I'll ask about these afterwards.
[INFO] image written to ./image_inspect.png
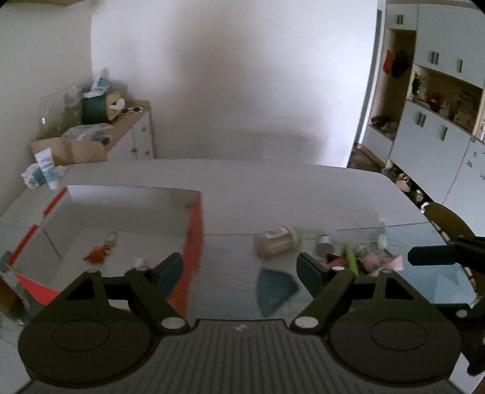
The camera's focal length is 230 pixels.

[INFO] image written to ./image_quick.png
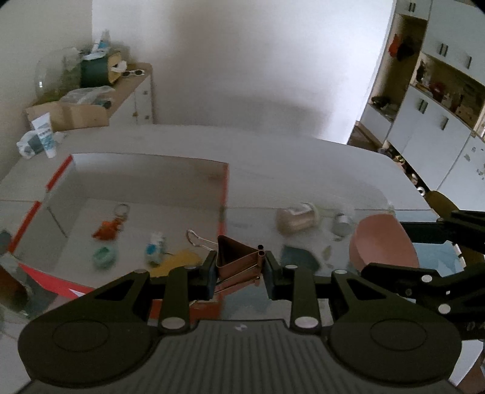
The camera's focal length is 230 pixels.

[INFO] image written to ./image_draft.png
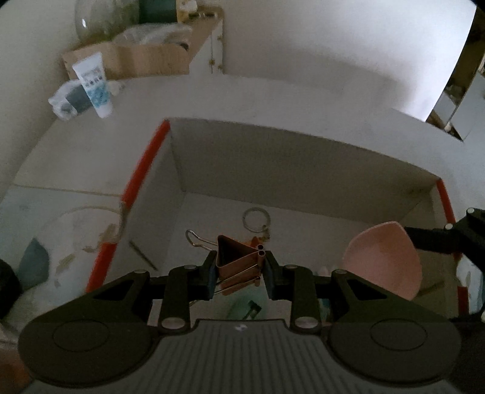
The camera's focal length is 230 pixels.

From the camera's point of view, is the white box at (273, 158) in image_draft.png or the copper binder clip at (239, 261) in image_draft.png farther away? white box
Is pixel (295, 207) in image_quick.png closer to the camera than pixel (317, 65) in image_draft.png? yep
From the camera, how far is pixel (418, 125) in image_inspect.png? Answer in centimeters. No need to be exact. 175
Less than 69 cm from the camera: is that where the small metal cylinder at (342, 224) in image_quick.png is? yep
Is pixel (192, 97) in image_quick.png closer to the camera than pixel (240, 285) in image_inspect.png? nope
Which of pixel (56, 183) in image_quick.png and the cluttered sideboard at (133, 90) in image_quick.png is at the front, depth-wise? pixel (56, 183) in image_quick.png
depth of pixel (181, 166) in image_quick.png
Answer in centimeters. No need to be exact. 34
